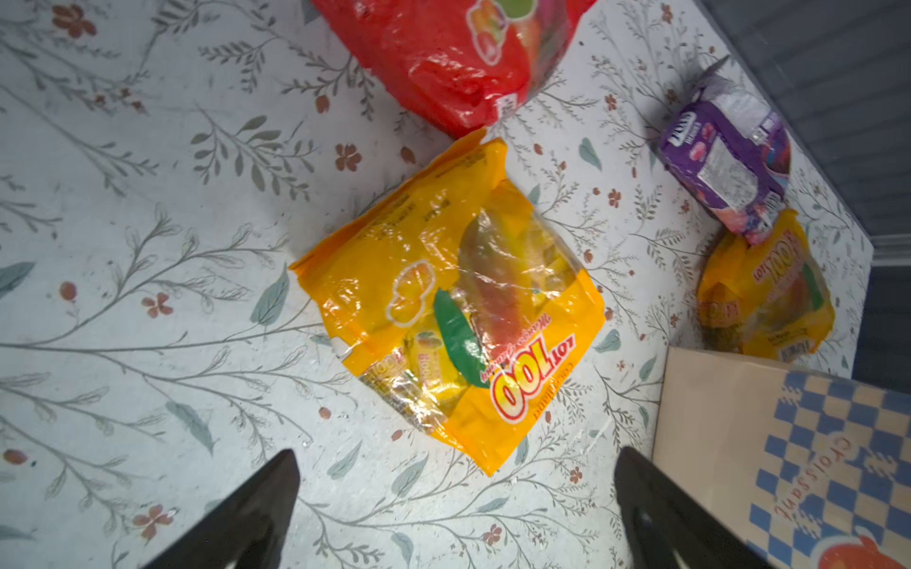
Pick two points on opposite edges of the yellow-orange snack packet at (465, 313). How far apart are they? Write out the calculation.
True span ≈ 13.9 cm
Opposite edges: (369, 386), (562, 242)
Span in the image = √((562 − 369)² + (386 − 242)²) = 241 px
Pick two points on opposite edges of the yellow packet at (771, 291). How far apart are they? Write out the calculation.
True span ≈ 13.4 cm
Opposite edges: (700, 321), (820, 272)
Span in the image = √((820 − 700)² + (321 − 272)²) = 130 px
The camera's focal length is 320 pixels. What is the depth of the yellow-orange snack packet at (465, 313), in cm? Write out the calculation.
Depth = focal length × true span ÷ span in the image = 320 × 13.9 ÷ 241 = 18.5 cm
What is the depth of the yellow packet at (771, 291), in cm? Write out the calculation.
Depth = focal length × true span ÷ span in the image = 320 × 13.4 ÷ 130 = 33.0 cm
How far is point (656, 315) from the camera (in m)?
0.323
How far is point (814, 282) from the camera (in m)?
0.338
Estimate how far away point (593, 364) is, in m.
0.288
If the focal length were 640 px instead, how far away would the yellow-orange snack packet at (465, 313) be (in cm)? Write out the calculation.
Depth = focal length × true span ÷ span in the image = 640 × 13.9 ÷ 241 = 36.9 cm
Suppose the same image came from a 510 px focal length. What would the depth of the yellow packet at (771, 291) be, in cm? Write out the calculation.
Depth = focal length × true span ÷ span in the image = 510 × 13.4 ÷ 130 = 52.6 cm
